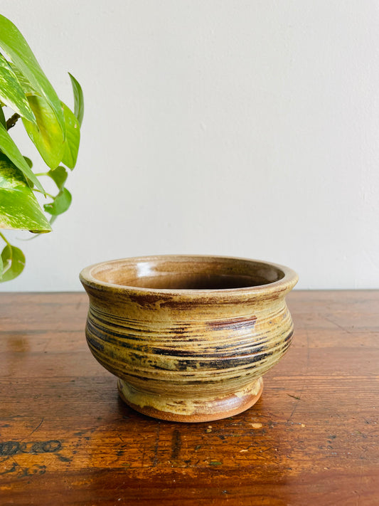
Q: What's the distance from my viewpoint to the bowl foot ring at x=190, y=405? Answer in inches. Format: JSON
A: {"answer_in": 16.3}
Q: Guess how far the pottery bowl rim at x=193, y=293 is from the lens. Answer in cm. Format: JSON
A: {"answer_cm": 37.1}
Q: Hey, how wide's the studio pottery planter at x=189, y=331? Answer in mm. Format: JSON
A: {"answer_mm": 138}
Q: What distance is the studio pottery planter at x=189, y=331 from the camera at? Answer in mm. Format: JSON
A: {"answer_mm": 381}
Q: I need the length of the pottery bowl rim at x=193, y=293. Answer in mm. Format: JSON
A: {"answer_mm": 145}
